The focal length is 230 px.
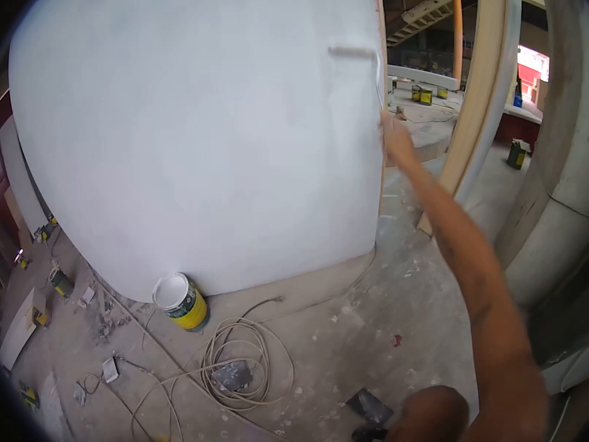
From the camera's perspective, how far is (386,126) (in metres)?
0.420

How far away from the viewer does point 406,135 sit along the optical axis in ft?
1.341

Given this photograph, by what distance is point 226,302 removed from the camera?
85.7cm

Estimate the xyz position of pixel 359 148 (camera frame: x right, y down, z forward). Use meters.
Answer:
(0.185, -0.209, 0.608)

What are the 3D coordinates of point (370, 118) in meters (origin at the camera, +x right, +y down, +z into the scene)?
(0.198, -0.274, 0.533)

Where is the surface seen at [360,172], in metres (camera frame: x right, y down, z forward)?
(0.201, -0.149, 0.662)

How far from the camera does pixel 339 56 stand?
403 mm

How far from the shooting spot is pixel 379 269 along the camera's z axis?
853 mm

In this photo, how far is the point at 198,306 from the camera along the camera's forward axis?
0.746m

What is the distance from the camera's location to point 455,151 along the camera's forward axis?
61.4cm

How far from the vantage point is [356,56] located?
1.338 feet

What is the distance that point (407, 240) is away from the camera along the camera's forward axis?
0.929m
